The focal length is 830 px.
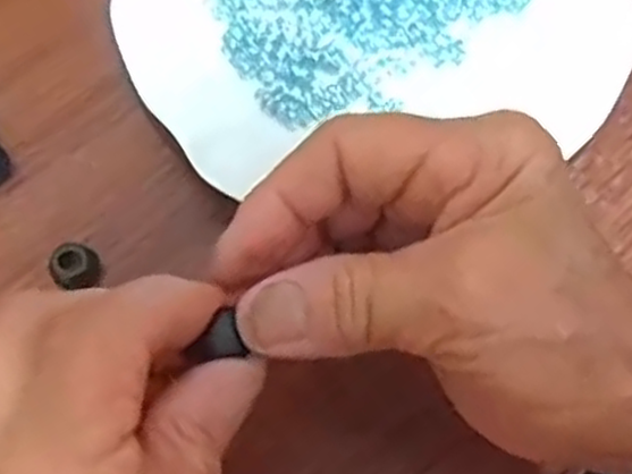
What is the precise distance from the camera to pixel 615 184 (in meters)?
0.302

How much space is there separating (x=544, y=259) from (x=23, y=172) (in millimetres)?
196

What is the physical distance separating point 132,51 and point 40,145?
5.0cm

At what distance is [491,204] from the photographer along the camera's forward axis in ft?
0.627

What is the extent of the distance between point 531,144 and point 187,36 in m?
0.153

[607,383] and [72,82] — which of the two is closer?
[607,383]

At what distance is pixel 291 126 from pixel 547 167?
12.1cm

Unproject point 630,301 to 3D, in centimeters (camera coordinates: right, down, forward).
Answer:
(7.2, 1.5, 18.8)

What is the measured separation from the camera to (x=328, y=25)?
0.310m

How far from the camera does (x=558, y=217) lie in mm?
190

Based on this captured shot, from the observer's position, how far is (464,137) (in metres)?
0.196

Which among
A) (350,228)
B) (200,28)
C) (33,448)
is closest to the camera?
(33,448)

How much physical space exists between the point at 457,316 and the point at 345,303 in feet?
0.096

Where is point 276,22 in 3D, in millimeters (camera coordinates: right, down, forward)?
(-15, -80, 309)

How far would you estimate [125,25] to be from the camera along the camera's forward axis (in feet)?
0.968

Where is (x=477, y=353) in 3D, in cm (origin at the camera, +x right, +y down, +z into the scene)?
(3.6, 2.6, 18.2)

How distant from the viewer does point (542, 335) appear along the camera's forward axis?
0.180 meters

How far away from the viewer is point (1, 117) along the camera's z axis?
0.307m

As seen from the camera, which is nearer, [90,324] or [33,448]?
[33,448]

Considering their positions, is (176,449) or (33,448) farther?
(176,449)

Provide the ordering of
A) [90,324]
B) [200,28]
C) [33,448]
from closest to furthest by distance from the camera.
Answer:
[33,448] < [90,324] < [200,28]

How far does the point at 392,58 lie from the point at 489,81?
0.037m

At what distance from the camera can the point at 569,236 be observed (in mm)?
188
